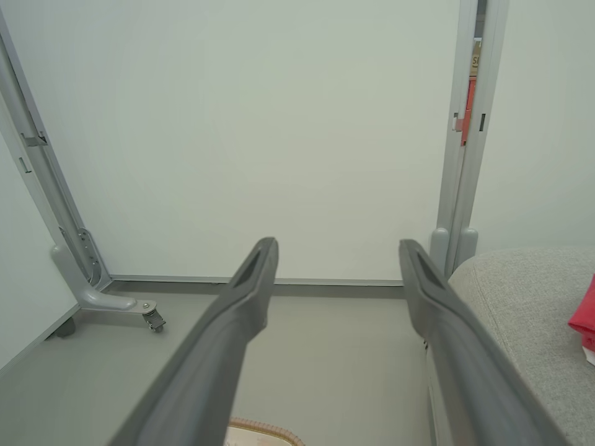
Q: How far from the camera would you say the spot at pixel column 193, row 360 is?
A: 0.067 metres.
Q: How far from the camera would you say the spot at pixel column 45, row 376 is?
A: 0.748 metres.
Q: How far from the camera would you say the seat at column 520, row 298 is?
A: 0.324 metres.
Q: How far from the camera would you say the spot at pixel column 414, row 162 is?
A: 0.649 metres.
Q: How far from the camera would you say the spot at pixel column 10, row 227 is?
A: 0.682 metres.
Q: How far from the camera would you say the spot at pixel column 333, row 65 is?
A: 0.599 metres.
